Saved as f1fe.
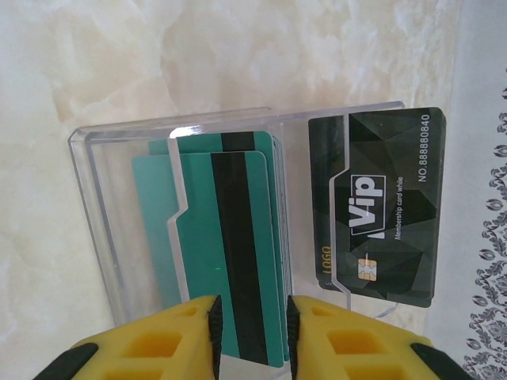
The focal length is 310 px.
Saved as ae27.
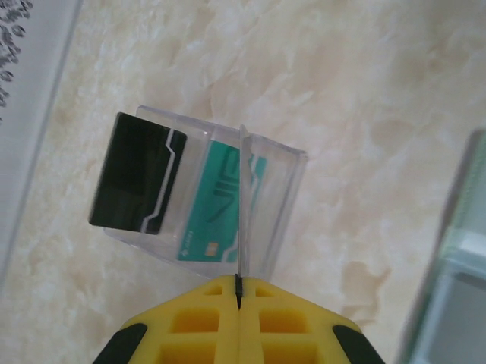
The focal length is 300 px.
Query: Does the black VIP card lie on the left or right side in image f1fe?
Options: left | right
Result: right
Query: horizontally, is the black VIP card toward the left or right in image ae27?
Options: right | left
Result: left
